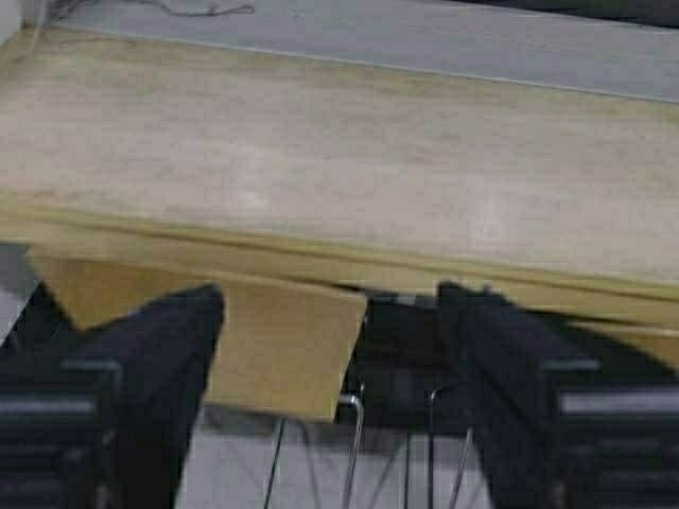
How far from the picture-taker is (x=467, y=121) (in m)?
1.201

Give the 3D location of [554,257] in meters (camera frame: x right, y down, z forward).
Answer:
(0.290, -0.023, 0.963)

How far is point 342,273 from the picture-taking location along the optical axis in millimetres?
1007

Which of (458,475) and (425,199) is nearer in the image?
(425,199)

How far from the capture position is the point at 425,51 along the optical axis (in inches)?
53.47

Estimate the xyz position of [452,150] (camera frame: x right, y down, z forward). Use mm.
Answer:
(179, -199, 1137)

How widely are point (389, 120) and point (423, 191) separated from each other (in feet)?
0.638

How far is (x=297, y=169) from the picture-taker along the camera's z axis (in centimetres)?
107.2

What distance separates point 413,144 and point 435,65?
0.905ft

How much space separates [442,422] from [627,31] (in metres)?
0.889

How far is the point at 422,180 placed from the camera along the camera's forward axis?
1073 millimetres

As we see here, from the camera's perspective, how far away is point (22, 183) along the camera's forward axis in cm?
100.0

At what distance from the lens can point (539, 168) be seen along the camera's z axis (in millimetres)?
1113

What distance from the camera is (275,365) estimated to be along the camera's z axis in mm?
949

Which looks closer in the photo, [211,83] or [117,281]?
[117,281]

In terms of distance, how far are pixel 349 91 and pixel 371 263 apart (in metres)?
0.401

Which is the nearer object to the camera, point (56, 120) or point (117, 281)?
point (117, 281)

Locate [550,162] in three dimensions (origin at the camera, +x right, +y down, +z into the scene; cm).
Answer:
(33.1, -17.6, 112.3)

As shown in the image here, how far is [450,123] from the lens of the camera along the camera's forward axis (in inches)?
47.04

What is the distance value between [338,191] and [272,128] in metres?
0.189

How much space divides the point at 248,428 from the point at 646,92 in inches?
40.74
